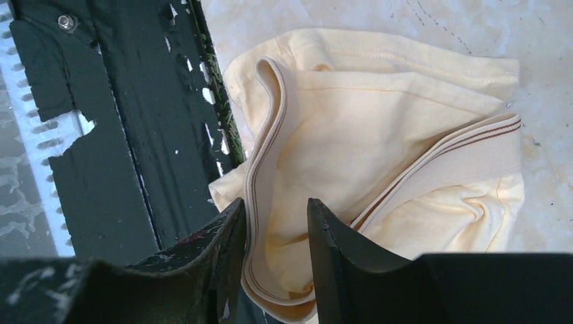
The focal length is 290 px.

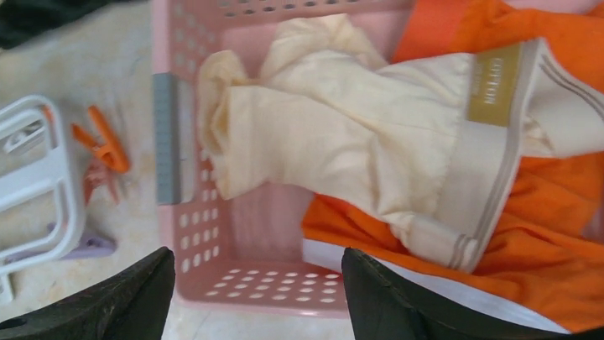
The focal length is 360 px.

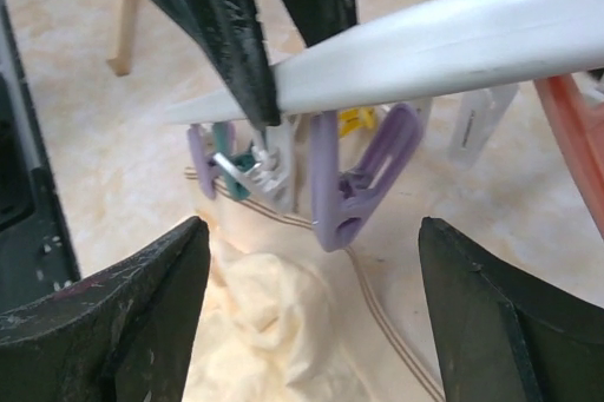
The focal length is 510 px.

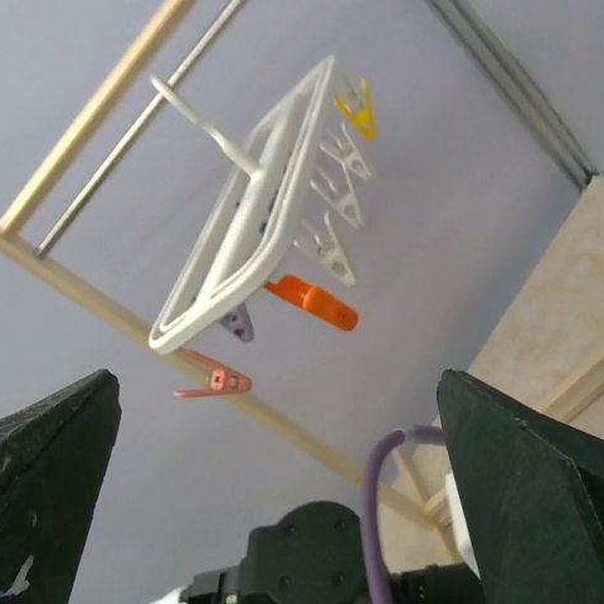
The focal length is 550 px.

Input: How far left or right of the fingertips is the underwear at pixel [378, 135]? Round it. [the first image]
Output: right: 6 cm
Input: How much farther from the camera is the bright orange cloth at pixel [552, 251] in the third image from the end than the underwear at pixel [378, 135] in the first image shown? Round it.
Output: 3 cm
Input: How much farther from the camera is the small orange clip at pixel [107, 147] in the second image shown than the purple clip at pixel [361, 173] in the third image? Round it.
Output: 14 cm
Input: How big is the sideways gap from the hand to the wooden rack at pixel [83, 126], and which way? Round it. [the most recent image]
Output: left: 16 cm
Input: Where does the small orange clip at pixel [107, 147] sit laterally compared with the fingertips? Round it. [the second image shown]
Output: left: 13 cm
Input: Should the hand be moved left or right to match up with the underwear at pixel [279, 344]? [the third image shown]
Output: left
